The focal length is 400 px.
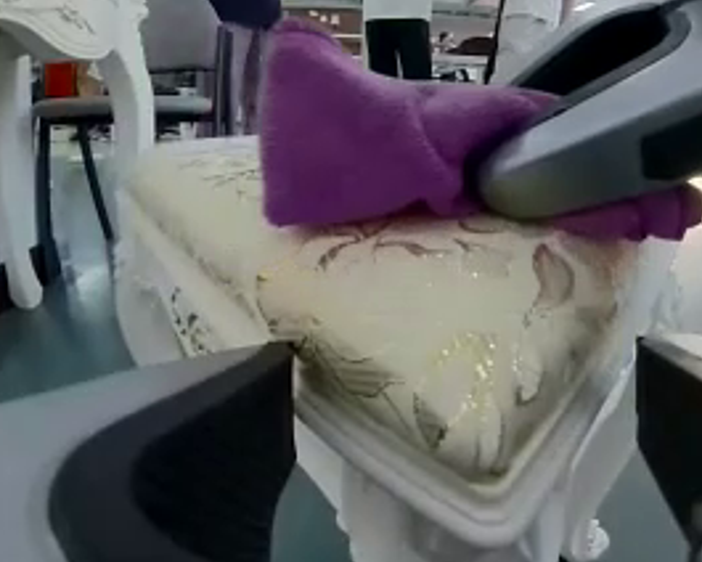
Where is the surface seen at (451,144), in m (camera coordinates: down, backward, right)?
(-0.042, -0.118, 0.031)

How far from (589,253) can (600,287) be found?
0.062 ft

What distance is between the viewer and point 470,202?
0.422ft

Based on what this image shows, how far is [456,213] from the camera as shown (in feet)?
0.427

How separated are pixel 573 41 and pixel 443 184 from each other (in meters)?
0.078

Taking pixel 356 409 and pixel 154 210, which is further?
pixel 154 210

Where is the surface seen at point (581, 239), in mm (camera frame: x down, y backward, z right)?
(-10, -120, 76)

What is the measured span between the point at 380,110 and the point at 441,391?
8.1 cm

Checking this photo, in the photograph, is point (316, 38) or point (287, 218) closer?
point (316, 38)

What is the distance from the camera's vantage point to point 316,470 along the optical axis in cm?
14.0

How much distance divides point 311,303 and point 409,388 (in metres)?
0.035

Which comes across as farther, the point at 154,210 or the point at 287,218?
the point at 154,210

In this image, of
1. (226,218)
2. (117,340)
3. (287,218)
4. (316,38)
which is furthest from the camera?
(117,340)

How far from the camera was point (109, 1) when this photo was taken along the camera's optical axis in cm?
51.8

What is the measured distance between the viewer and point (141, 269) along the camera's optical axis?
12.40 inches

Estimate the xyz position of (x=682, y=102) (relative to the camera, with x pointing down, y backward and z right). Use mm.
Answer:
(-47, -81, 94)

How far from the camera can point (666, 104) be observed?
84 millimetres

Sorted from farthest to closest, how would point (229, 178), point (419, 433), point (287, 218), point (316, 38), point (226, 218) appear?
point (229, 178)
point (226, 218)
point (287, 218)
point (316, 38)
point (419, 433)

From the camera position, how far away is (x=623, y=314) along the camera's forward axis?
11.4 centimetres

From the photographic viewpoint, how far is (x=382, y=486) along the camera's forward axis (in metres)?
0.092

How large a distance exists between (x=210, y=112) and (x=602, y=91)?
1020 mm

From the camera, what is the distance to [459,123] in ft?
0.382

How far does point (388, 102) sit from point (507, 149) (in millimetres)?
42
